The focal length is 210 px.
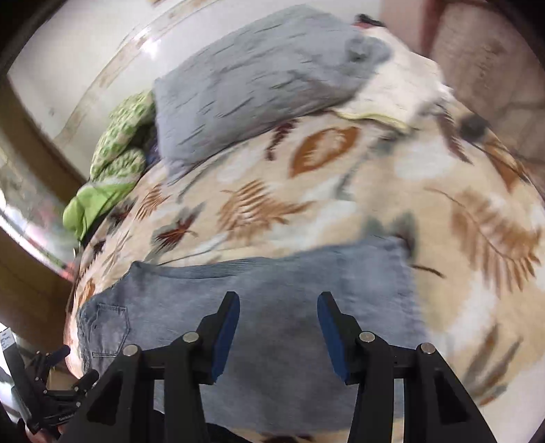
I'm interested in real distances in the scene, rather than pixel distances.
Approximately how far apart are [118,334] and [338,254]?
0.376 metres

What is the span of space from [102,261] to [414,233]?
2.498 ft

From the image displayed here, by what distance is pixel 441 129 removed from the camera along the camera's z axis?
0.278m

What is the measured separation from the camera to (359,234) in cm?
22.0

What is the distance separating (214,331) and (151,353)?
0.094ft

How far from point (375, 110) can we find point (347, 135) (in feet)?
0.259

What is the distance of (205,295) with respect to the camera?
246 millimetres

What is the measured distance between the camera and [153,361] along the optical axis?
0.057 metres

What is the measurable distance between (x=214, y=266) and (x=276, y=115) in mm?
359

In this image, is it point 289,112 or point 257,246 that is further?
point 289,112

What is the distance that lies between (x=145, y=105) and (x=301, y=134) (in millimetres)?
568

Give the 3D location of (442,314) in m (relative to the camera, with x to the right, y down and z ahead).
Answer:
(0.164, 0.085, 0.140)

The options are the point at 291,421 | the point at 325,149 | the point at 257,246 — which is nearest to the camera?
the point at 291,421

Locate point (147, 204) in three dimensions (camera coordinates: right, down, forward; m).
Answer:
(-0.361, -0.056, 0.536)

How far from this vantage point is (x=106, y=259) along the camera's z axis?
0.491 meters

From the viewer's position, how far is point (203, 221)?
14.80 inches

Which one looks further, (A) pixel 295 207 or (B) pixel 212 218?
(B) pixel 212 218

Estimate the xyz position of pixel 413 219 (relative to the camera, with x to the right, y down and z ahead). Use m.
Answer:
(0.167, -0.006, 0.212)

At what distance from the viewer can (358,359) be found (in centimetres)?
6.3

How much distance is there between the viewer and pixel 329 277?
19.6cm

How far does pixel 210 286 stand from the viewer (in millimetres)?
255

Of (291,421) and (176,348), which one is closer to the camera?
(176,348)

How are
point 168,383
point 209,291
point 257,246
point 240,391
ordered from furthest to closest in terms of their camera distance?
point 257,246 → point 209,291 → point 240,391 → point 168,383
